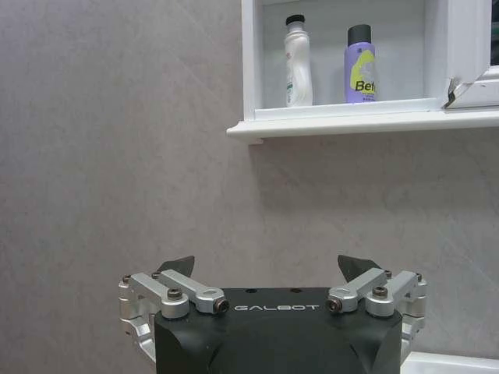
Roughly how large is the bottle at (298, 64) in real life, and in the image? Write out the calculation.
Real span ≈ 14.0 cm
Edge pixels: (297, 15), (299, 105)
Span in pixels = √((299 − 297)² + (105 − 15)²) = 90 px
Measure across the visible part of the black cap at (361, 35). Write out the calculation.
Real span ≈ 3.2 cm
Edge pixels: (348, 35), (370, 35)
Span in pixels = 370 − 348 = 22 px
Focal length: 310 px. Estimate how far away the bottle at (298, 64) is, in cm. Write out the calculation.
Distance = focal length × real span ÷ span in pixels = 310 × 14.0 ÷ 90 = 48.2 cm
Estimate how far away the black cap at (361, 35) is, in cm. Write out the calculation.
Distance = focal length × real span ÷ span in pixels = 310 × 3.2 ÷ 22 = 45.1 cm
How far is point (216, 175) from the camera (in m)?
0.587
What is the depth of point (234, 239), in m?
0.586
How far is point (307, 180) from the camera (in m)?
0.547
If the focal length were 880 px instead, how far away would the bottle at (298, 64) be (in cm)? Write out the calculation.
Distance = focal length × real span ÷ span in pixels = 880 × 14.0 ÷ 90 = 136.9 cm
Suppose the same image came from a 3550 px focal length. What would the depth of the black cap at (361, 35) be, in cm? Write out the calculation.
Distance = focal length × real span ÷ span in pixels = 3550 × 3.2 ÷ 22 = 516.4 cm
